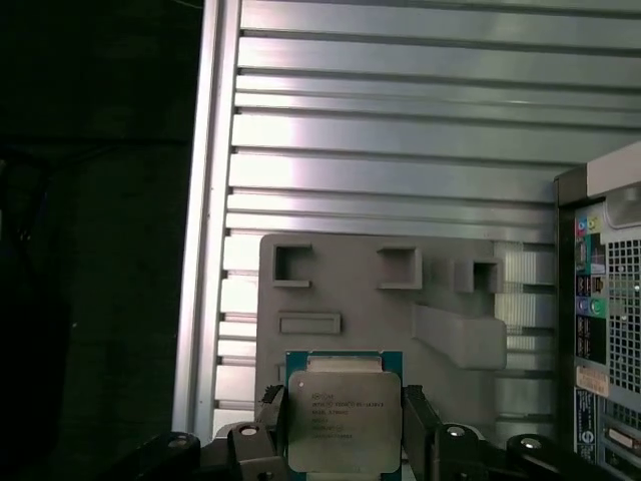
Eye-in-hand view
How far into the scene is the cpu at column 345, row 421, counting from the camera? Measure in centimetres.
Approximately 14.9 cm.
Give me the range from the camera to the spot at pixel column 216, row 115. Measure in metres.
Approximately 0.388 m.
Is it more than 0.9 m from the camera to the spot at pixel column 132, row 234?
Yes.
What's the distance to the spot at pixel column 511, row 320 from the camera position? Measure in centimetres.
Approximately 36.9 cm.
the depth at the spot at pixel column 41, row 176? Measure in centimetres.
Approximately 111.5 cm.
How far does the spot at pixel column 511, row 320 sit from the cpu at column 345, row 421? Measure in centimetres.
Approximately 27.8 cm.
